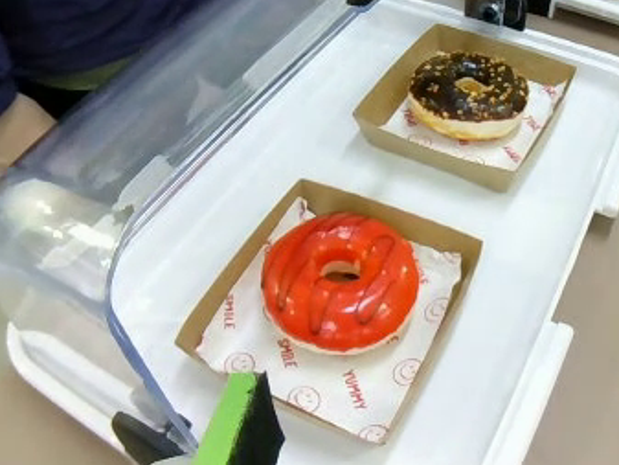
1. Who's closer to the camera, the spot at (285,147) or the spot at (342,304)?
Looks like the spot at (342,304).
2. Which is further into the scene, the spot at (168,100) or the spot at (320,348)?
The more distant is the spot at (320,348).
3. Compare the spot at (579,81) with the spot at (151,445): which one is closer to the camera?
The closer one is the spot at (151,445).
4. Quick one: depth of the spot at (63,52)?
Looks like 598 mm.
